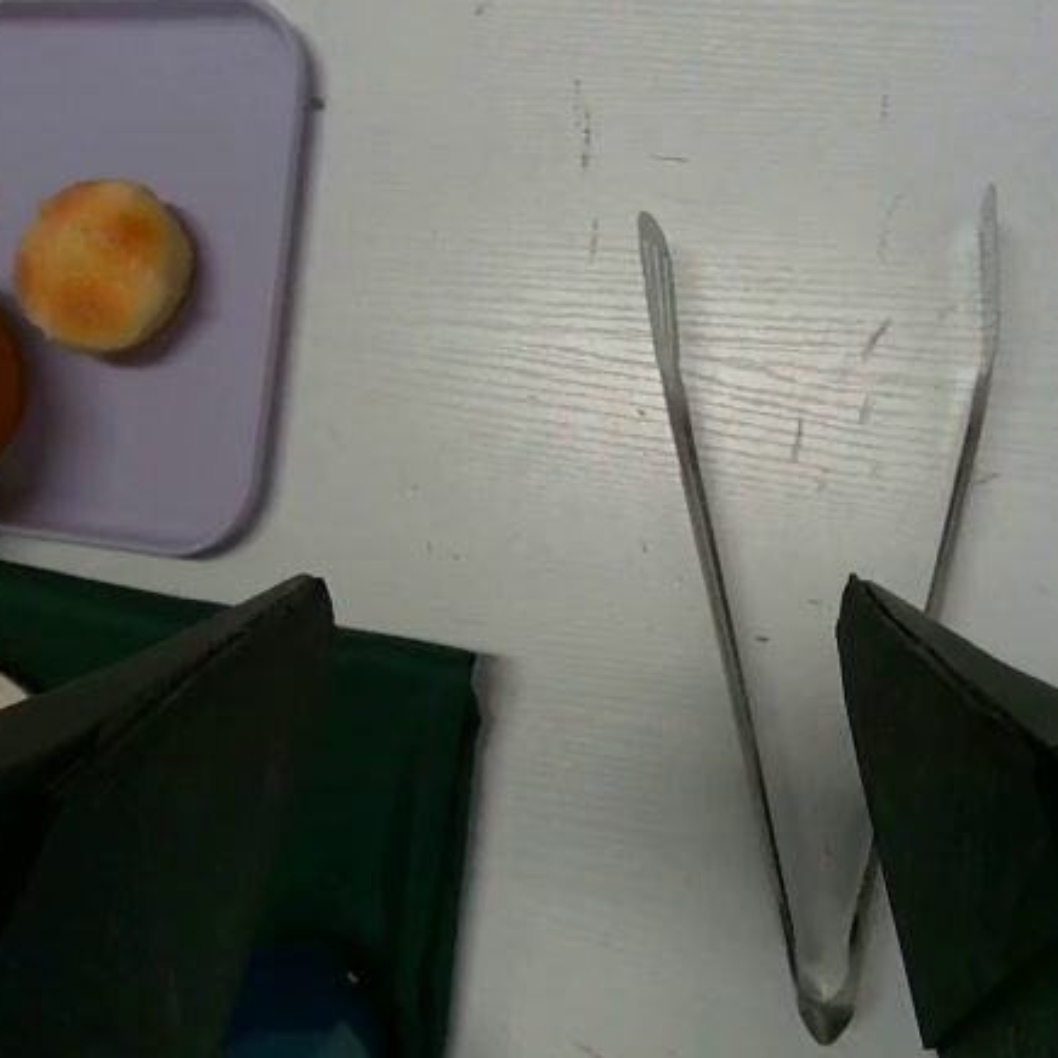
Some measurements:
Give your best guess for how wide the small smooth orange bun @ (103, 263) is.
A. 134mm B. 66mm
B
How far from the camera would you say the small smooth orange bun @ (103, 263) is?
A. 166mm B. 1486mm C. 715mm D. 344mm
D
